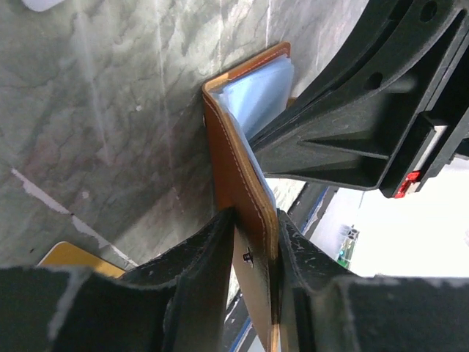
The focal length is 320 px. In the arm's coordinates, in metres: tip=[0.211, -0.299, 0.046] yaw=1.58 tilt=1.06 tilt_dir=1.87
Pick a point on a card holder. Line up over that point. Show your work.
Card holder: pixel (247, 94)
Where the gripper would land: (192, 189)
Gap right in the image ≈ 0.039 m
Gap up in the image ≈ 0.040 m
Image right, in the arm's axes = (cos(yaw), sin(yaw)) = (cos(1.58), sin(1.58)) = (-0.009, 1.000)
Image up, in the arm's axes = (-sin(yaw), cos(yaw)) = (-1.000, -0.009)
Move = gap right × image right + gap up × image up = 0.039 × (-0.009, 1.000) + 0.040 × (-1.000, -0.009) = (-0.040, 0.039) m
Target = tip + move = (0.211, -0.299) + (-0.040, 0.039) = (0.171, -0.260) m
Length of the move = √((-0.040)² + 0.039²) = 0.056 m
Lined up before the move (within 0.02 m)? 0.056 ≥ 0.02, so no
